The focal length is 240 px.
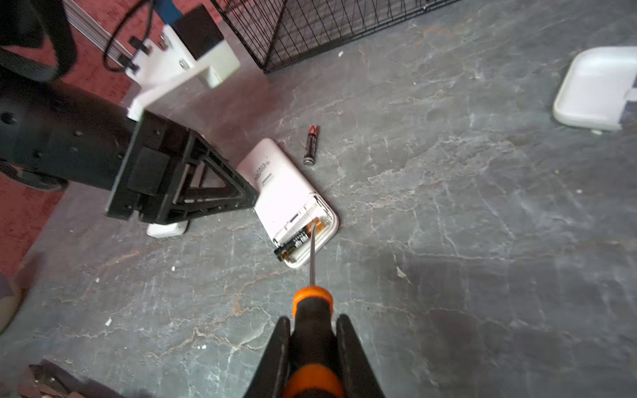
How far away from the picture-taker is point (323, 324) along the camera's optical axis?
0.080m

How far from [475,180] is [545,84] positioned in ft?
0.269

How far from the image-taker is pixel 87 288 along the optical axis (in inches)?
12.29

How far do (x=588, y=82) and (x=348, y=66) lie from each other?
193 millimetres

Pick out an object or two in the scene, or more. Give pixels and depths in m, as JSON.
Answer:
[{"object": "orange-handled screwdriver", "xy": [312, 299], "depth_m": 0.091}]

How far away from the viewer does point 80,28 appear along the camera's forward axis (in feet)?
1.955

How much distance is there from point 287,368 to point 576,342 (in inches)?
5.45

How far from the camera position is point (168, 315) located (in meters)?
0.229

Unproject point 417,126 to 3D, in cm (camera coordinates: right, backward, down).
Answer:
(8.2, -19.9, -5.7)

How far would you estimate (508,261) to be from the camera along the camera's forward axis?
0.138m

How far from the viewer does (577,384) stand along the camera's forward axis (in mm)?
111

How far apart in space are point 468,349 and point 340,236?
3.82 inches

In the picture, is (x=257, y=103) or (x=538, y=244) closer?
(x=538, y=244)

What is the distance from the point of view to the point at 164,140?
158 mm

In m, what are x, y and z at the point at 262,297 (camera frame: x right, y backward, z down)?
(-0.047, -0.194, 0.076)

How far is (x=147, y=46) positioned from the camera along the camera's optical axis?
0.172m

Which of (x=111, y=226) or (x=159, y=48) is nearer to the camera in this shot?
(x=159, y=48)

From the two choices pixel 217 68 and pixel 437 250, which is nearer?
pixel 437 250
